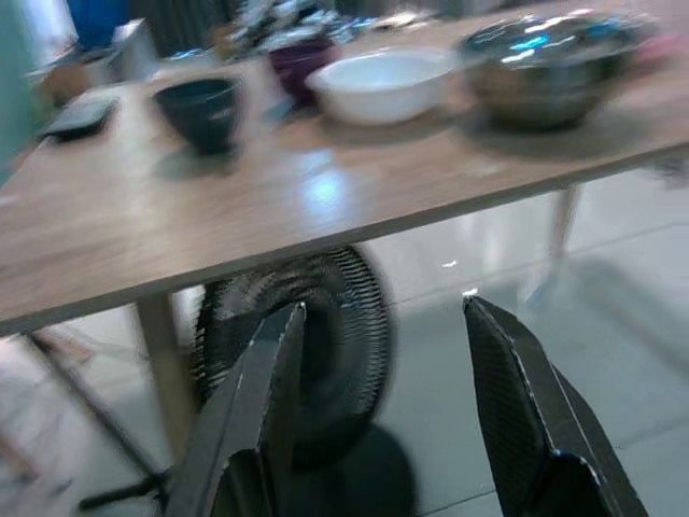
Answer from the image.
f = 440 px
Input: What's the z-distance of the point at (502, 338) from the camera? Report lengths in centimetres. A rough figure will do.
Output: 9
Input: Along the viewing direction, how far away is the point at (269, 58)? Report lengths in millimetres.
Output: 521
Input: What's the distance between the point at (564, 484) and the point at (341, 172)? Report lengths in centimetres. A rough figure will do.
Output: 34
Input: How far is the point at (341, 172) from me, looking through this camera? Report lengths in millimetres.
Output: 390
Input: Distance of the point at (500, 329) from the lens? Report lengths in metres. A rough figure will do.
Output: 0.09
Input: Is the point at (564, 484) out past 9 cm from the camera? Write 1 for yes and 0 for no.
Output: 0
